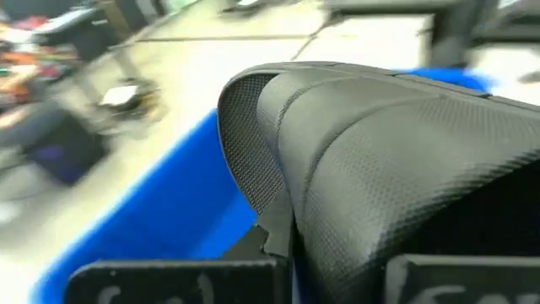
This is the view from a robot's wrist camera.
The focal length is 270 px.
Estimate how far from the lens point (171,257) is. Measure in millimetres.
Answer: I'd estimate 493 mm.
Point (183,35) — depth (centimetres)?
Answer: The depth is 416.7 cm.
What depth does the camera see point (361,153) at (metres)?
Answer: 0.067 m, roughly.
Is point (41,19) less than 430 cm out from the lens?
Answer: Yes.
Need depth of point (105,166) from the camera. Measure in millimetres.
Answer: It's about 2359 mm away.
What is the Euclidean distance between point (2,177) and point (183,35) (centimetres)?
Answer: Roughly 292.5 cm in a straight line.
